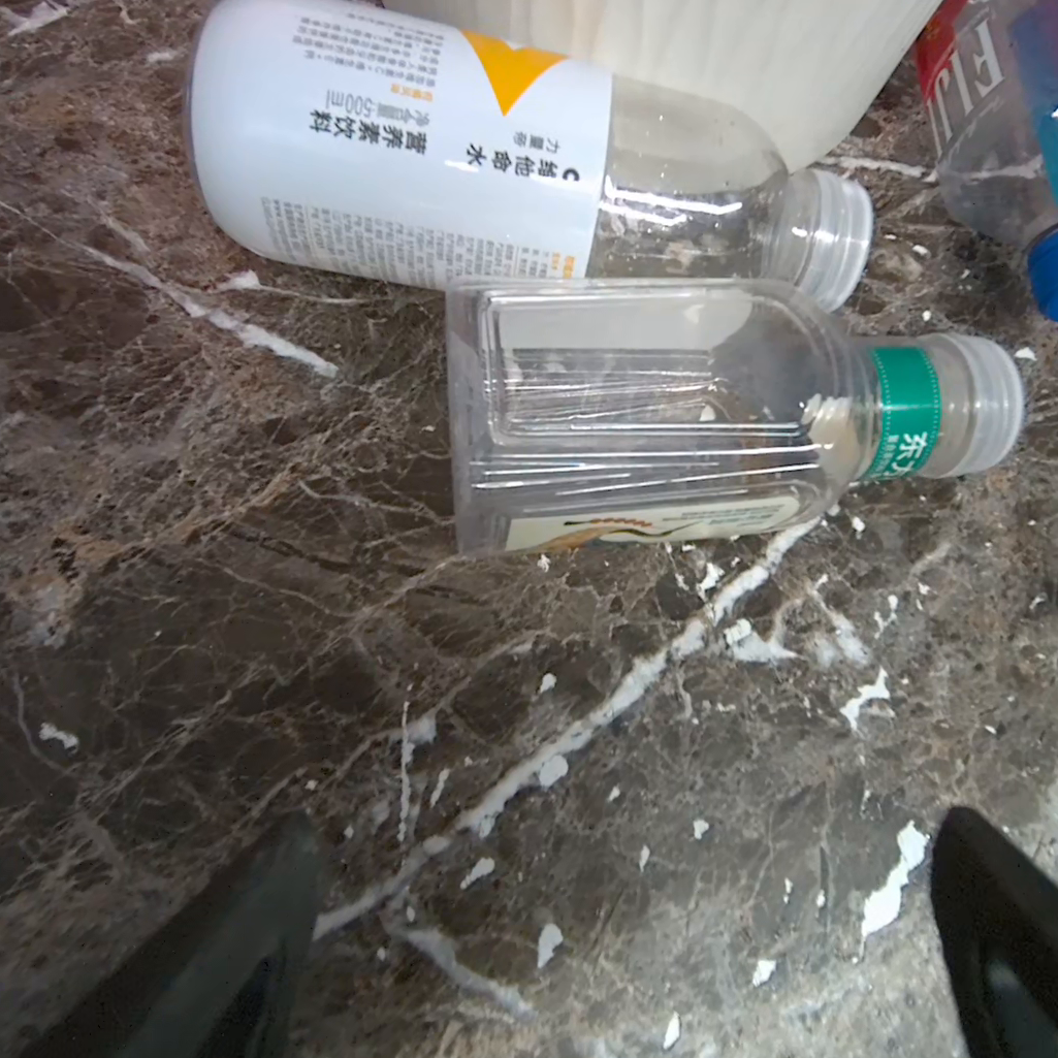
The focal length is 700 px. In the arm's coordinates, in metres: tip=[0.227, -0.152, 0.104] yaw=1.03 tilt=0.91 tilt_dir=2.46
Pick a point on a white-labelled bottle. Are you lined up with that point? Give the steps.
White-labelled bottle: at (404, 150)
Where the gripper would land if lowered vertically: (547, 826)
Offset right in the picture ≈ -0.046 m
Offset up in the picture ≈ 0.141 m
Picture right, in the arm's axes = (cos(yaw), sin(yaw)) = (cos(1.03), sin(1.03)) = (0.515, 0.857)
Picture up, in the arm's axes = (-sin(yaw), cos(yaw)) = (-0.857, 0.515)
Move = offset right · picture right + offset up · picture up = -0.046 · (0.515, 0.857) + 0.141 · (-0.857, 0.515) = (-0.145, 0.033) m
Target = tip + move = (0.227, -0.152) + (-0.145, 0.033) = (0.082, -0.119) m
Length of the move = √((-0.145)² + 0.033²) = 0.149 m
Lined up (within 0.02 m)? 0.149 ≥ 0.02, so no
